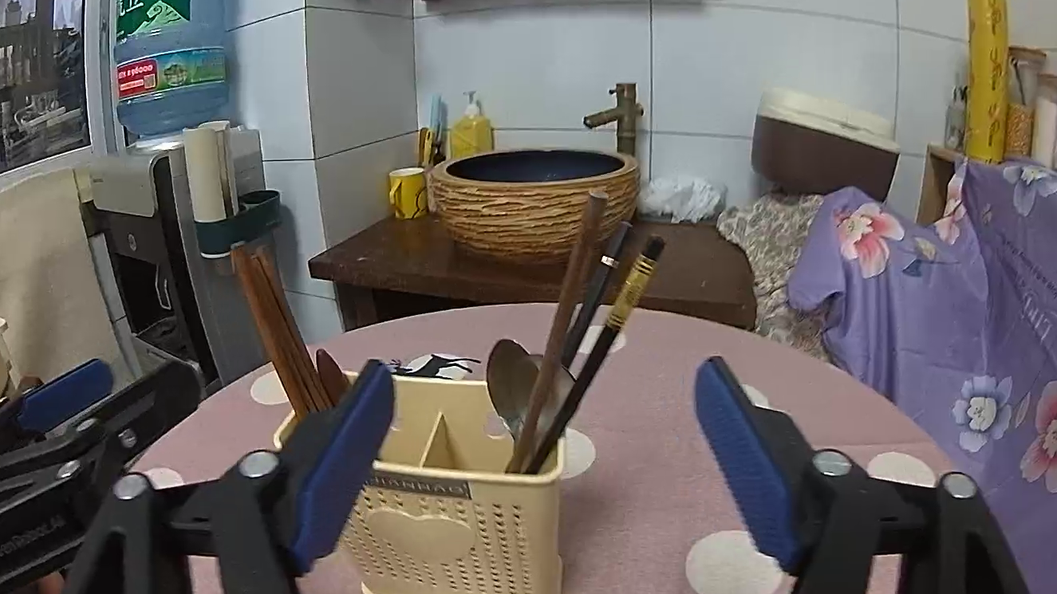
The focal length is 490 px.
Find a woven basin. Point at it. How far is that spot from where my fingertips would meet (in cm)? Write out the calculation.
Where the fingertips would meet: at (548, 370), depth ≈ 12.9 cm
Woven basin: at (514, 205), depth ≈ 74.5 cm
Forward = object depth - fingertip depth = 74.5 - 12.9 = 61.6 cm
Right of the fingertips ≈ -4.7 cm
Down from the fingertips ≈ -8.3 cm
Straight-line distance = sqrt(forward^2 + right^2 + down^2) = sqrt(61.6^2 + (-4.7)^2 + (-8.3)^2) = 62.3 cm
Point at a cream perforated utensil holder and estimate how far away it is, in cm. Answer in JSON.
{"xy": [443, 532], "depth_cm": 20.6}
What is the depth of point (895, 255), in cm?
56.3
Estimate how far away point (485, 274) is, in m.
0.79
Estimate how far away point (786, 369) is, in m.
0.49
